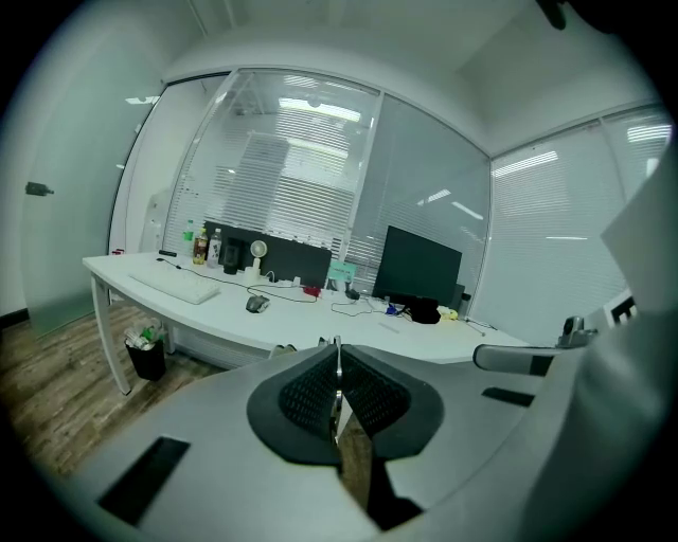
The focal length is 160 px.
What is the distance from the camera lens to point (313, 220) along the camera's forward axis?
93.7 cm

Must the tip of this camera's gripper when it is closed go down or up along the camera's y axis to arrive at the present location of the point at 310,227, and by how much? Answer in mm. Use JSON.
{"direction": "up", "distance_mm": 312}

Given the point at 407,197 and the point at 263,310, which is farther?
the point at 407,197

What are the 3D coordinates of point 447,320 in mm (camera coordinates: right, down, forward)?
(726, 339, 926)

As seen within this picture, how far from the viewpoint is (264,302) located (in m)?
0.49

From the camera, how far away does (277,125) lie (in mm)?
832

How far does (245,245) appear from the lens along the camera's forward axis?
2.700ft

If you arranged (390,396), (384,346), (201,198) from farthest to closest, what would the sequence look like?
1. (201,198)
2. (384,346)
3. (390,396)

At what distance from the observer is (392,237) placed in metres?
0.83

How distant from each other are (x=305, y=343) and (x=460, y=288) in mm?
1242

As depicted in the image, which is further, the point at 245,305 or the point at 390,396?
the point at 245,305

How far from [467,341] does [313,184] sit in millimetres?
1203

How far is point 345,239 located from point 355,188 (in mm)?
343

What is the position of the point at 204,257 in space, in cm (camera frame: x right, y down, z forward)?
(-78.5, -7.0, 77.7)

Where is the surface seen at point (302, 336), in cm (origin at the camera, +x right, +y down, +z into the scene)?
(-10.1, 18.3, 41.6)

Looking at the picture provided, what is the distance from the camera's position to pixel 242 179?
845 millimetres

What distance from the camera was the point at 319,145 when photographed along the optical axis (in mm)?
893

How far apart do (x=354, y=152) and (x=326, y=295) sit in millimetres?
939

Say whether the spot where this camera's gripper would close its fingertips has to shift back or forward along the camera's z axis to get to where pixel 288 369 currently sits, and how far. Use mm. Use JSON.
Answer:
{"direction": "back", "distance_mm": 43}

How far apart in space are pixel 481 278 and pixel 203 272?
2.00 m

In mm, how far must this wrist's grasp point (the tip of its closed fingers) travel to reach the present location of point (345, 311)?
599

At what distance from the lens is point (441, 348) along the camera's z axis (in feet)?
1.65

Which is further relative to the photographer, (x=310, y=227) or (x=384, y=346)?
(x=310, y=227)

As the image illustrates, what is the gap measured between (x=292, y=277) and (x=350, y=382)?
0.84m

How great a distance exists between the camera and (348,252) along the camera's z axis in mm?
975

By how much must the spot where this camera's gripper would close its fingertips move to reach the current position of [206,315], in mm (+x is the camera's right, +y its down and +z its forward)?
(-364, 71, 238)

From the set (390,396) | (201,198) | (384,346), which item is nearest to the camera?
(390,396)
